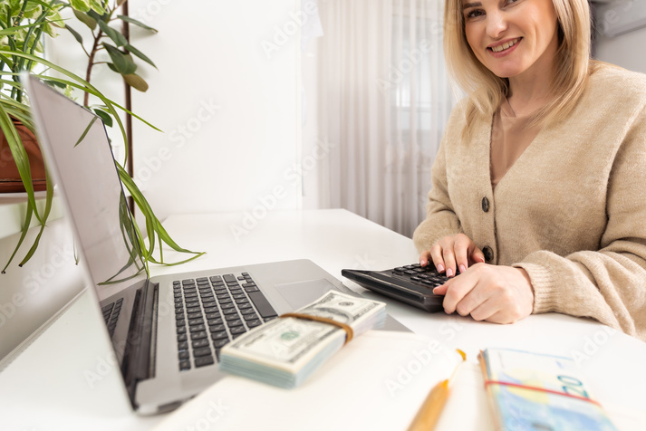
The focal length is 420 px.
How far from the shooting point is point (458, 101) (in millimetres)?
1185

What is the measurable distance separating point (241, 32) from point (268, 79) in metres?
0.18

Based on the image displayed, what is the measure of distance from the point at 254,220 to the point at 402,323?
0.88 metres

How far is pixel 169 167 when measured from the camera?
1.45 m

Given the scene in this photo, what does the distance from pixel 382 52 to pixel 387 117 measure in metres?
0.49

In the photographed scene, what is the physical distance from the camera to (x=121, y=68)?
49.7 inches

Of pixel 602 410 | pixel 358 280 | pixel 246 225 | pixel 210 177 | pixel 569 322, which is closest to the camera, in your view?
pixel 602 410

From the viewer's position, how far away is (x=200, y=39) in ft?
4.67

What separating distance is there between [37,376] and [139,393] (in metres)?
0.15

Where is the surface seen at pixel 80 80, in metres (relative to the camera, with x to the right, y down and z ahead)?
(-0.30, -0.17, 0.56)

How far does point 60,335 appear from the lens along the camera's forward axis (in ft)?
1.70

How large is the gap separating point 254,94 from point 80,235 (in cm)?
120

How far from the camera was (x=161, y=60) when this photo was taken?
141cm

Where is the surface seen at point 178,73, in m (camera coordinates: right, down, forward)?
(-0.47, -0.47, 1.42)

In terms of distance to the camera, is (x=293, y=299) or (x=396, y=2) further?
(x=396, y=2)

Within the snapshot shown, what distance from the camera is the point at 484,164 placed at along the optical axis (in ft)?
2.86

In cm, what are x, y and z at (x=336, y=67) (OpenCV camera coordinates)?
(11, -109, 305)

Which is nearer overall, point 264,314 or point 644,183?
point 264,314

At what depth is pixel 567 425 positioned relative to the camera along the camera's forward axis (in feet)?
0.86

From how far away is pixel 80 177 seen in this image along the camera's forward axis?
1.33 ft

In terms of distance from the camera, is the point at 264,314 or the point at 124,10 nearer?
the point at 264,314

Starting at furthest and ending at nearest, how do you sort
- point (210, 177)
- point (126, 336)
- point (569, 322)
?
point (210, 177) → point (569, 322) → point (126, 336)

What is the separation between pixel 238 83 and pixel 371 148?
183cm
